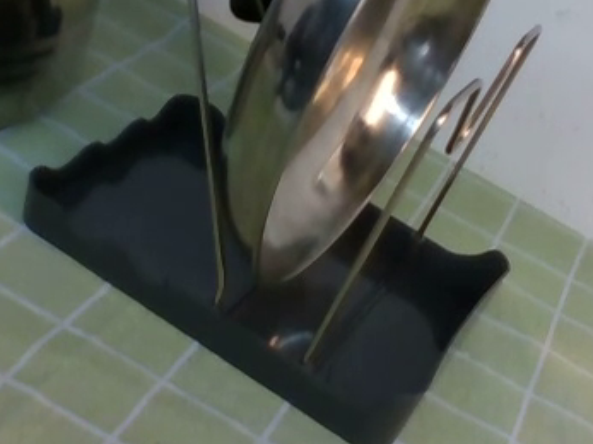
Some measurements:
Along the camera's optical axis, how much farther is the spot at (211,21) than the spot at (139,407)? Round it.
Just about 11 inches.

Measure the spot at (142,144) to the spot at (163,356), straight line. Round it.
Close to 6 inches.

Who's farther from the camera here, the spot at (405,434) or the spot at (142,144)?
My answer is the spot at (142,144).

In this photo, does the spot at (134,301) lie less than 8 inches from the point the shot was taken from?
No.

